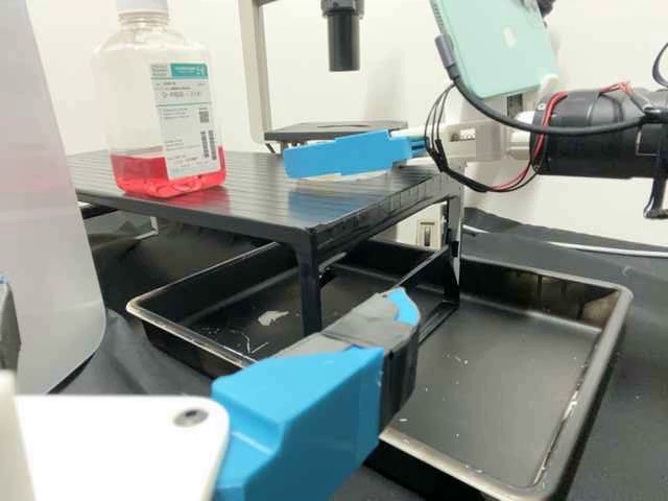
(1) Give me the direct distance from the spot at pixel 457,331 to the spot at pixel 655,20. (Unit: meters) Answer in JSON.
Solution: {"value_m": 0.510}
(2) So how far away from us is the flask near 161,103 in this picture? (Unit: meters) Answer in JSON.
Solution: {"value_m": 0.356}
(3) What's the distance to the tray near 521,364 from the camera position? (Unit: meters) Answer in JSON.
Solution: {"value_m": 0.385}
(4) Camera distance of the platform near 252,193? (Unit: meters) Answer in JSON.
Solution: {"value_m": 0.370}
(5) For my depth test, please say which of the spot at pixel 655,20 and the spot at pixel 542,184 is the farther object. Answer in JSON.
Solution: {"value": "spot at pixel 542,184"}
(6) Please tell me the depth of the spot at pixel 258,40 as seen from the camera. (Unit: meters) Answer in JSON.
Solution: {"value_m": 0.680}
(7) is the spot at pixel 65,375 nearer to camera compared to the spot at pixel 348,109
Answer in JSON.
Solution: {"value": true}
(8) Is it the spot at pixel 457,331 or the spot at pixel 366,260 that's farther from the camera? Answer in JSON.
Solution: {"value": "spot at pixel 366,260"}
